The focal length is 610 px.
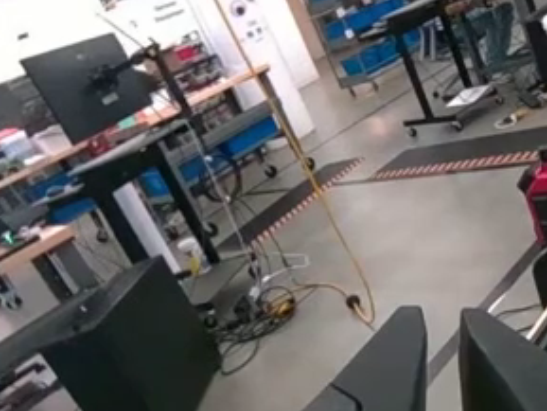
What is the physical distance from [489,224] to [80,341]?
6.178 ft

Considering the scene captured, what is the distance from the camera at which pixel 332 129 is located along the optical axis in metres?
6.163

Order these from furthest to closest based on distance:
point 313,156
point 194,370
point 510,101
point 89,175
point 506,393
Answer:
point 313,156
point 510,101
point 89,175
point 194,370
point 506,393

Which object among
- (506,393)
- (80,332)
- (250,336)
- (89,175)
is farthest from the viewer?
(89,175)

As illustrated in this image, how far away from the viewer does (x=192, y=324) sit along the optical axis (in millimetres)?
2853

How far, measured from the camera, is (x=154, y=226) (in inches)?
150.00

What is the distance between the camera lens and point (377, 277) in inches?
117.25

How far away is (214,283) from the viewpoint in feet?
11.805

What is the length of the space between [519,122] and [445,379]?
260.6 cm

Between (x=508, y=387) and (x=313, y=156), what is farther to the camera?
(x=313, y=156)

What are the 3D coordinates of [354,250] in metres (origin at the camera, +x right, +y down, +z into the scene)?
(0.464, 0.256, 3.419)

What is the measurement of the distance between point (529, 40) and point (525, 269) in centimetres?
255.6

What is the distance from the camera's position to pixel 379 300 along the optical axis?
9.061 ft

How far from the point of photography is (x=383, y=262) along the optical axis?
3113mm

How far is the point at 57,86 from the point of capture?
3.054m

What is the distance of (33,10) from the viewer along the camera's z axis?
5372 millimetres

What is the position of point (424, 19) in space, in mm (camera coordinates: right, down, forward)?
(1121, -1370, 4442)

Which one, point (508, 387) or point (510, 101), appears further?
point (510, 101)

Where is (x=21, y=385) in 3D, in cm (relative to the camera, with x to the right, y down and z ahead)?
(-119.8, 87.9, 320.4)

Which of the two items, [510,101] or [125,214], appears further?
[510,101]

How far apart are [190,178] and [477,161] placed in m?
1.898

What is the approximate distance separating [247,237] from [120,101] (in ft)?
4.351

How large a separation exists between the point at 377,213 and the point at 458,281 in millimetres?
1256
